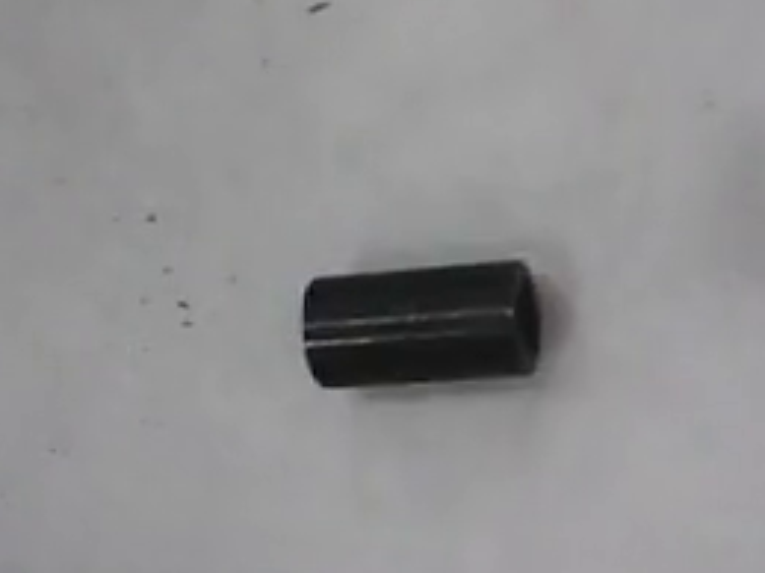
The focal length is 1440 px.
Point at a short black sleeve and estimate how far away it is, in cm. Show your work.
Position in the image: (417, 329)
Opposite edges: (302, 333), (540, 316)
Size in the image = √((540 - 302)² + (333 - 316)²) = 239 px
Physical size ≈ 3.8 cm
Distance from the camera = focal length · physical size / size in the image = 1440 · 3.8 / 239 = 22.9 cm
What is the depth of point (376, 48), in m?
0.23
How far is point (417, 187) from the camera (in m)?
0.24
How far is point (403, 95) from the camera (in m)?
0.23
